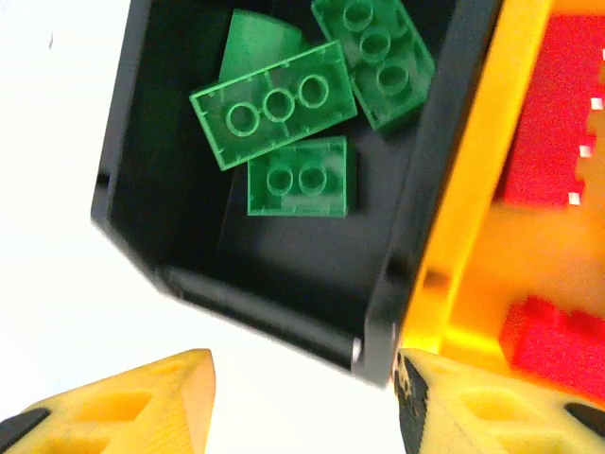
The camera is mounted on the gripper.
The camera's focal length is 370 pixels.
depth of the yellow bin at [472, 200]: 0.093 meters
more distant: the spot at [312, 256] or the spot at [261, 80]: The spot at [312, 256]
the spot at [211, 136] depth value: 0.160 meters
the spot at [252, 284] z-depth: 0.173 meters
